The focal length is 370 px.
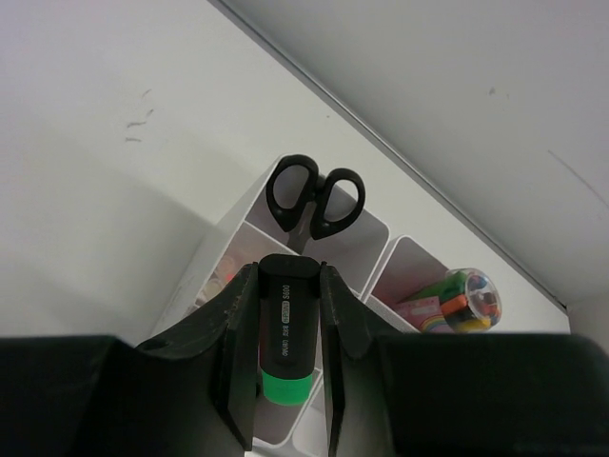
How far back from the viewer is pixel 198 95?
384 mm

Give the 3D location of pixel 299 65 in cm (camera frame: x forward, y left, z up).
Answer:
(52.8, 1.3, 23.2)

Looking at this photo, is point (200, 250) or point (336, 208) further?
point (200, 250)

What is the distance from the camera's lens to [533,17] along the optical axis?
1.383 ft

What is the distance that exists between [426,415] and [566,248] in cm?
77.6

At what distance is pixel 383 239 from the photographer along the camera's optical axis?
262 mm

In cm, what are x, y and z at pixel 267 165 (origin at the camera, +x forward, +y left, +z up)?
(40.3, 4.4, 6.8)

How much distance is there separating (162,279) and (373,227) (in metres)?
0.169

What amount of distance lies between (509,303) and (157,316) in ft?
1.745

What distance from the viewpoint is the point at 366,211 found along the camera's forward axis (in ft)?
0.830

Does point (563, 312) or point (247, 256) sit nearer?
point (247, 256)

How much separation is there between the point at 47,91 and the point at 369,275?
292 millimetres

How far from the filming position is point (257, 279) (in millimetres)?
131

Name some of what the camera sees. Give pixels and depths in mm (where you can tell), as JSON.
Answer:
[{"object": "white three-compartment plastic organiser box", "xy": [197, 274]}, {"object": "green-and-black plastic highlighter", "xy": [287, 328], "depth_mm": 137}]

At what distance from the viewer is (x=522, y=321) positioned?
58.9 cm

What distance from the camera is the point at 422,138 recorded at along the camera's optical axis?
57.6 cm

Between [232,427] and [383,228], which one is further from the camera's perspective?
[383,228]

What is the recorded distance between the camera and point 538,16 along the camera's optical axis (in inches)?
16.55
